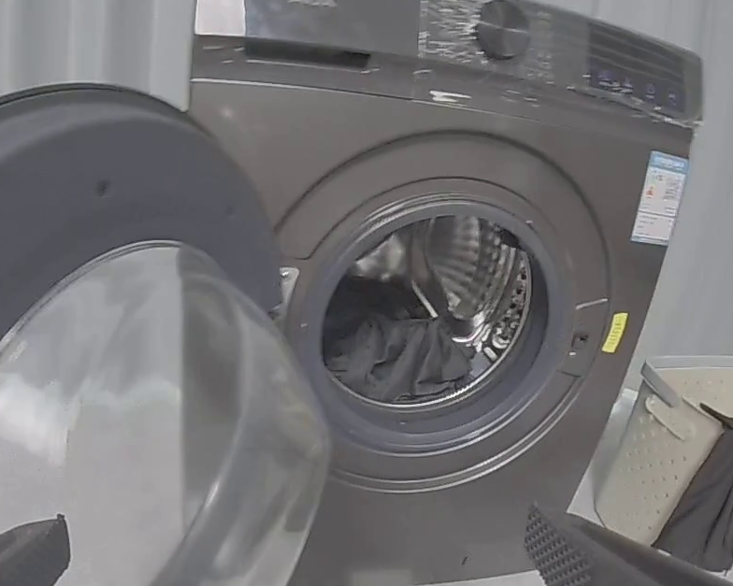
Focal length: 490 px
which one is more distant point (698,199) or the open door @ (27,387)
point (698,199)
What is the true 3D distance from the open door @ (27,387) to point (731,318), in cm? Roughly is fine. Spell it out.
one hundred eighty-five centimetres
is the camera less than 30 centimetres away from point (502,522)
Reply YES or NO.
NO
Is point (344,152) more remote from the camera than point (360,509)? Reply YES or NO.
NO
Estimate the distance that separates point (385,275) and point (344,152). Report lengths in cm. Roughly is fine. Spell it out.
thirty-nine centimetres
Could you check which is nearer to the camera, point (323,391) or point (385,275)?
point (323,391)
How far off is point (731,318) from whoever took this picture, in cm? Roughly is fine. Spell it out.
one hundred forty-three centimetres
